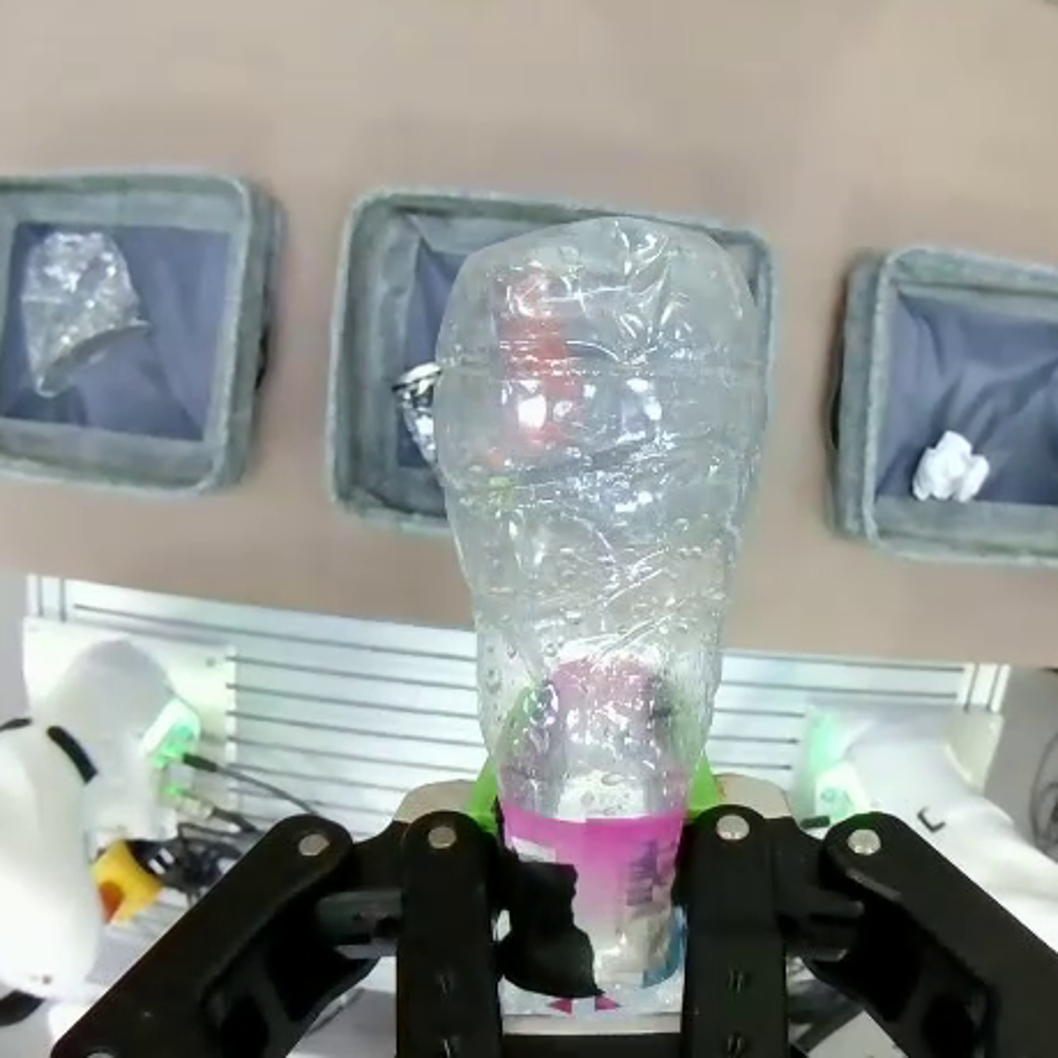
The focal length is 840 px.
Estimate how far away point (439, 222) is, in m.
0.56
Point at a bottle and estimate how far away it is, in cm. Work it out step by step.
Location: (600, 552)
Endpoints: (563, 861), (614, 217)
Size in the image = √((614 - 563)² + (861 - 217)²) = 646 px
Physical size ≈ 8.5 cm
Distance from the camera = focal length · physical size / size in the image = 840 · 8.5 / 646 = 11.1 cm
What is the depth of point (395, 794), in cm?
81.5
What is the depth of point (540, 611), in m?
0.10
